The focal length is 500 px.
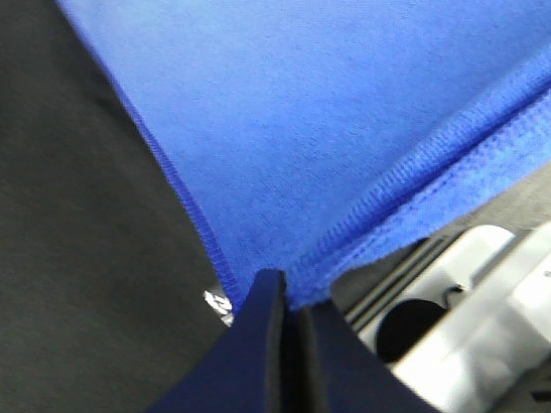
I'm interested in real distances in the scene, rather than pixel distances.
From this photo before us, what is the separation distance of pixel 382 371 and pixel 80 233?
0.359m

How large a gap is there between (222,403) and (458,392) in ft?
2.057

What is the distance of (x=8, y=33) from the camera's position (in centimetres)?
39.8

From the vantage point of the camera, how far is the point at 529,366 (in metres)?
0.628

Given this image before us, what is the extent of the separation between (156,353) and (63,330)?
0.233ft

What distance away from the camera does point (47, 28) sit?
40.2 centimetres

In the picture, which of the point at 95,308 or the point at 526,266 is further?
the point at 526,266

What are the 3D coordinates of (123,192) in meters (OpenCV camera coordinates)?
(-0.121, -0.011, 0.400)

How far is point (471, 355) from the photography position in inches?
24.53

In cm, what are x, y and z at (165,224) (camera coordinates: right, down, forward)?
(-8.8, 1.4, 40.3)

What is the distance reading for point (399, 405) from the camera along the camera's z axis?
68mm

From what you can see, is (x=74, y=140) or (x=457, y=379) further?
(x=457, y=379)

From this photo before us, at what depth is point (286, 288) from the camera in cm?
10.6

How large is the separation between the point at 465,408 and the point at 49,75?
58.0 centimetres

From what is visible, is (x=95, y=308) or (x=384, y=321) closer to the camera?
(x=95, y=308)

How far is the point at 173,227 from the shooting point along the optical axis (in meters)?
0.403

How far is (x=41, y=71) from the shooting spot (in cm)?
39.9

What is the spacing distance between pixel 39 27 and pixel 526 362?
64.5 centimetres

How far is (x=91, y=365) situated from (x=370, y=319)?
0.383m

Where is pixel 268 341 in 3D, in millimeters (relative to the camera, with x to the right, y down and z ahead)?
(-1, 23, 86)

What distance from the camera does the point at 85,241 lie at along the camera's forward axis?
0.394 meters
